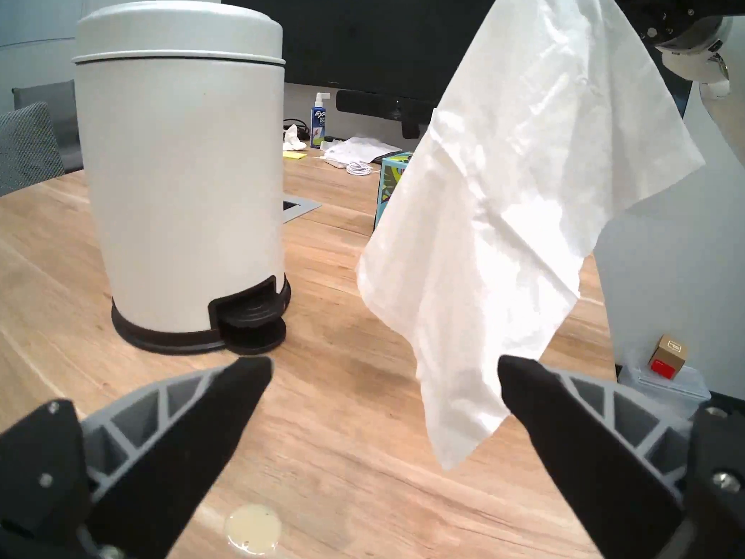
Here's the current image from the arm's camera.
Query: The white pedal bin — how wide is it in reality?
Result: ~6.0in.
Query: Which one is closer up, the white pedal bin or the tissue?
Result: The tissue.
